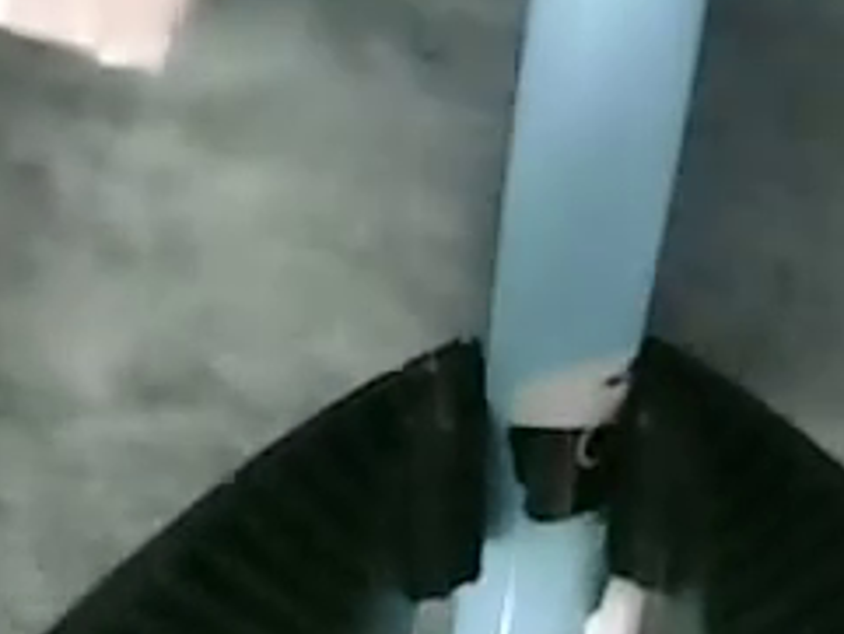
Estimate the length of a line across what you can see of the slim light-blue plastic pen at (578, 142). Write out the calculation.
True size: about 1.2 cm
Edges: (512, 133), (679, 156)
Size in pixels = sqrt((679 - 512)^2 + (156 - 133)^2) = 169 px
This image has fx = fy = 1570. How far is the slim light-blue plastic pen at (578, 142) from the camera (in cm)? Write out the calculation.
Depth = focal length * true size / size in pixels = 1570 * 1.2 / 169 = 11.1 cm
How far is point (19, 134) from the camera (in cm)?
12.0
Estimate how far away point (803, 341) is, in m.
0.126
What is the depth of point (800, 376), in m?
0.128
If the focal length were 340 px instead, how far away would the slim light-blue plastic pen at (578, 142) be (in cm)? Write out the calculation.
Depth = focal length * true size / size in pixels = 340 * 1.2 / 169 = 2.4 cm
